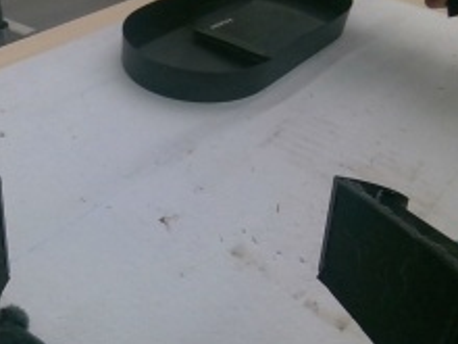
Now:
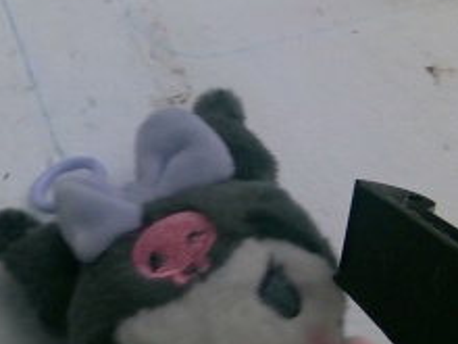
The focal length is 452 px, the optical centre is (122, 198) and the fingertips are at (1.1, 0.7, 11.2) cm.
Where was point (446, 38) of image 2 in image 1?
[168, 193]
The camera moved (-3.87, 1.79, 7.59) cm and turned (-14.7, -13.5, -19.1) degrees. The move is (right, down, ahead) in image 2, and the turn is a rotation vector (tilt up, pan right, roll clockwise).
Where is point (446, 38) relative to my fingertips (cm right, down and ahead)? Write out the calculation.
In image 1: (168, 193)
Lens distortion: small
With the camera's turn undone = (168, 193) rotated by (14.7, 13.5, 19.1) degrees = (302, 108)
Disparity in x = 302 - 446 = -144 px
Pixels from centre = 302 - 122 = 180 px
Depth = (focal length * move right - pixels from centre * move ahead) / disparity = (452 * (-3.87) - 180 * 7.59) / (-144) = (-1749.24 - 1366.2) / (-144) = -3115.44 / (-144) = 21.6 cm
Right of the camera ~ 15.6 cm
Down from the camera ~ -7.8 cm
Offset = (right, down, depth) - fingertips = (15.6, -7.8, 21.6) - (1.1, 0.7, 11.2) = (14.5, -8.5, 10.4) cm
If I closed now, would that point be between the fingertips? no
